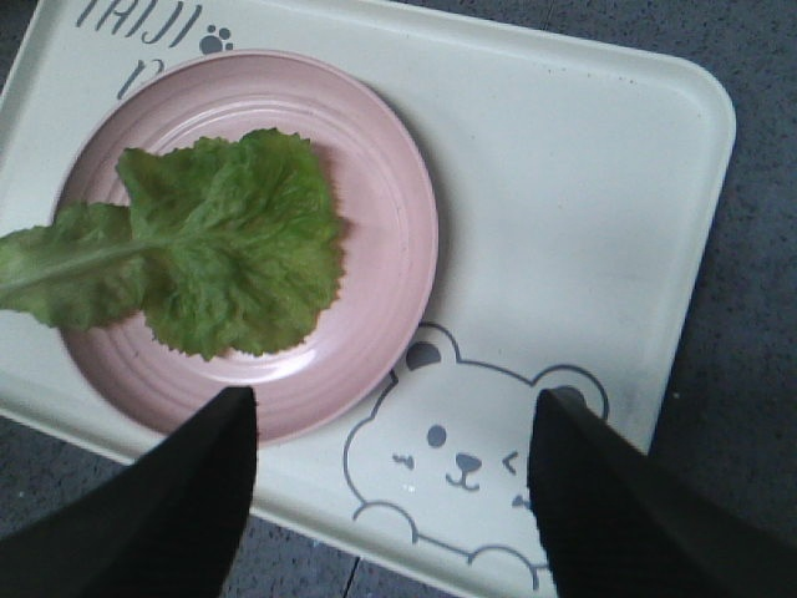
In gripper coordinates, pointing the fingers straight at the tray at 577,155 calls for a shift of 8.6 centimetres right and 2.1 centimetres up.
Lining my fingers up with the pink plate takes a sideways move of 8.6 centimetres left.
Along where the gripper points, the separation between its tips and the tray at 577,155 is 19.1 centimetres.
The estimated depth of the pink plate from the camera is 32.2 centimetres.
